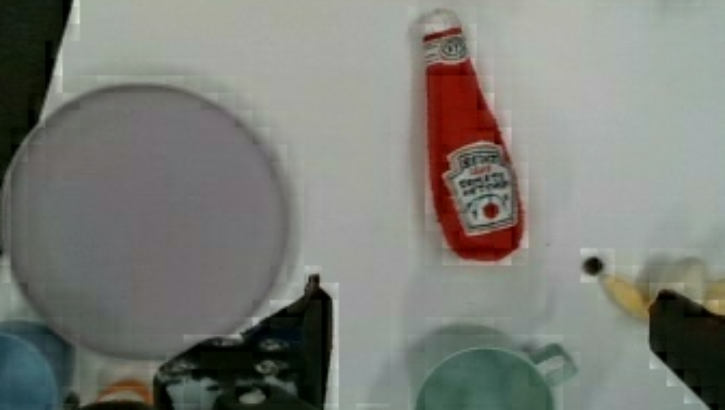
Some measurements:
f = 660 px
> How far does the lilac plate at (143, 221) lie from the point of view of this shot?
~0.525 m
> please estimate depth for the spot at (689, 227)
~0.545 m
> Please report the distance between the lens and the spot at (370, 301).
~0.539 m
